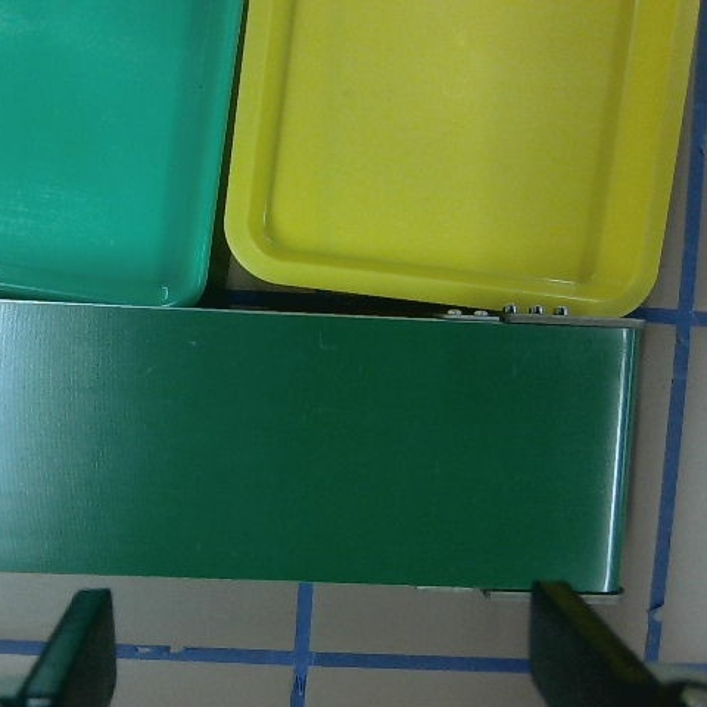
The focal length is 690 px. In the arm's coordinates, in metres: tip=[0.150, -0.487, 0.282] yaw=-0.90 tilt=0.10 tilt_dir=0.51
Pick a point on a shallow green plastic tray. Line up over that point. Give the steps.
Shallow green plastic tray: at (22, 148)
Where the gripper would land: (284, 455)
Error right in the picture ~ -0.156 m
Error up in the picture ~ 0.188 m
Picture right, in the arm's axes = (cos(yaw), sin(yaw)) = (cos(-0.90), sin(-0.90)) = (0.622, -0.783)
Picture up, in the arm's axes = (-sin(yaw), cos(yaw)) = (0.783, 0.622)
Move = error right * picture right + error up * picture up = -0.156 * (0.622, -0.783) + 0.188 * (0.783, 0.622) = (0.050, 0.239) m
Goal = tip + move = (0.150, -0.487) + (0.050, 0.239) = (0.200, -0.248) m
Distance to move = sqrt(0.050**2 + 0.239**2) = 0.244 m
Lined up already (within 0.02 m)? 0.244 >= 0.02, so no
